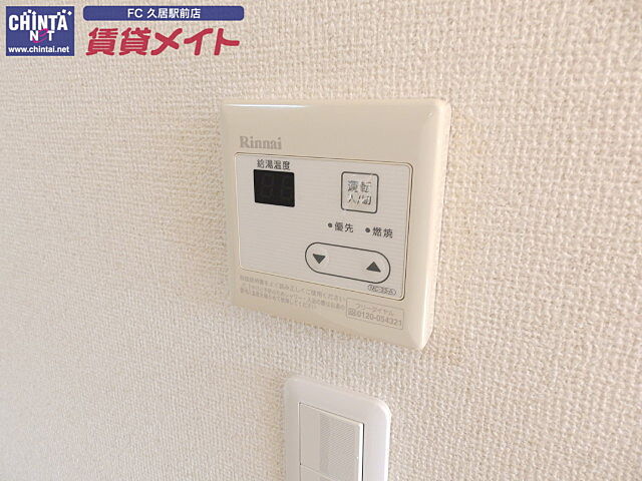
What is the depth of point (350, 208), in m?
0.202
